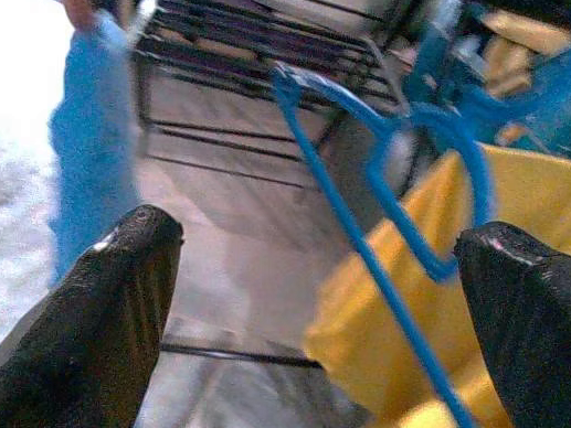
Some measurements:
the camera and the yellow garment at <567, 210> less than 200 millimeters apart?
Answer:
no
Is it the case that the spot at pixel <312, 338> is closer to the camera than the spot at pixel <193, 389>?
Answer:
yes
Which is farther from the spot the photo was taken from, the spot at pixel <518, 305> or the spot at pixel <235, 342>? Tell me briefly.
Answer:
I'd go with the spot at pixel <235, 342>.
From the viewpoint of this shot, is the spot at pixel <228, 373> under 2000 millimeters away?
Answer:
yes
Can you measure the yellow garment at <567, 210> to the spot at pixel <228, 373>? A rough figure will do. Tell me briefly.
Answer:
I'd say 678 millimeters.
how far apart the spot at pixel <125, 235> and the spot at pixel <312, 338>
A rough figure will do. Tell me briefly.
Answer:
Looks like 493 millimeters.
